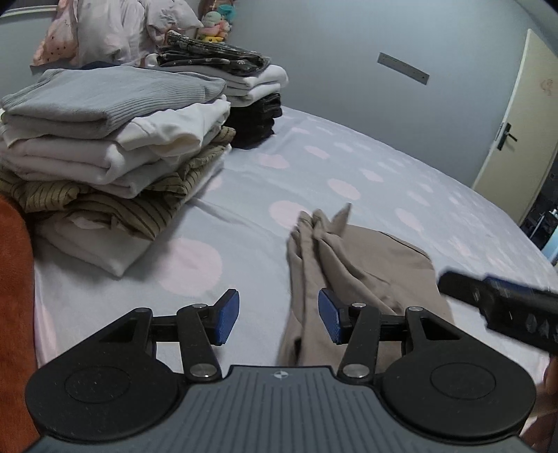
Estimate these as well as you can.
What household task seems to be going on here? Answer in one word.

Folding

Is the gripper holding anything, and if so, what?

The gripper doesn't appear to be holding anything; its black fingers are in front of the grey-brown garment.

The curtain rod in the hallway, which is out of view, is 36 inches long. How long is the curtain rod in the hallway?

The curtain rod in the hallway is 36 inches long.

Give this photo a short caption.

Laundry on a patterned bed

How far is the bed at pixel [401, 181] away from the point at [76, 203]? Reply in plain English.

The bed at pixel [401, 181] and the point at [76, 203] are 76.3 centimeters apart.

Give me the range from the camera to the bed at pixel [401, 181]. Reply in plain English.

The estimated depth of the bed at pixel [401, 181] from the camera is 70.1 centimeters.

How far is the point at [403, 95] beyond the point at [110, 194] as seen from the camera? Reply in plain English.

From the viewpoint, the point at [403, 95] is farther than the point at [110, 194] by approximately 151.7 centimeters.

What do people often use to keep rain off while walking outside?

An umbrella

